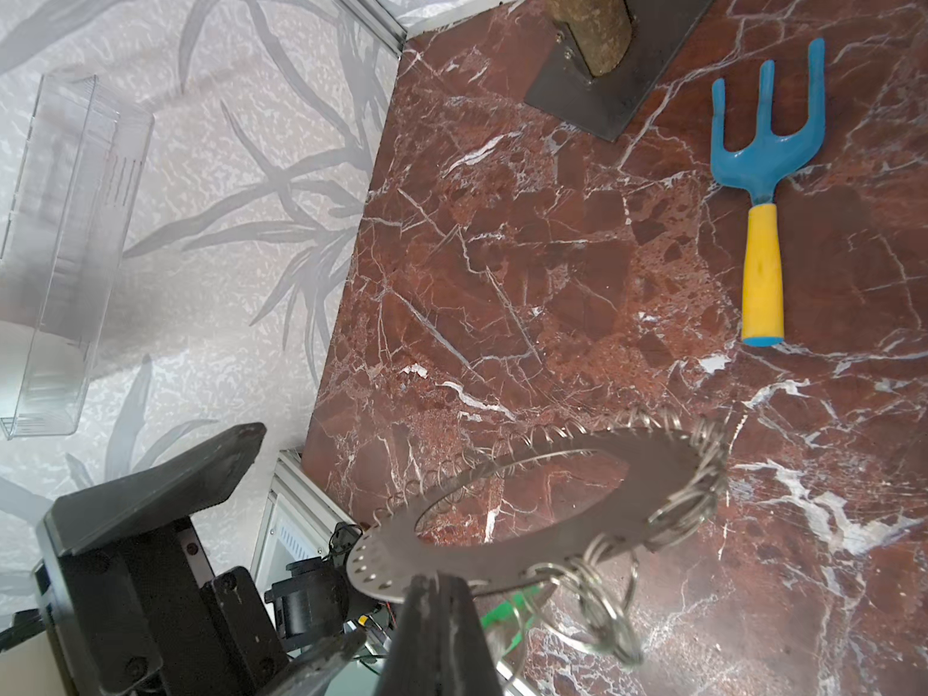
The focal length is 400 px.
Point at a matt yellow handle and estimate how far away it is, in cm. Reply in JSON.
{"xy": [762, 333], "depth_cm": 30.2}
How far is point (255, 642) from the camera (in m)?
0.183
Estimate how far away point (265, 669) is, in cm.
18.0
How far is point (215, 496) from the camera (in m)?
0.186
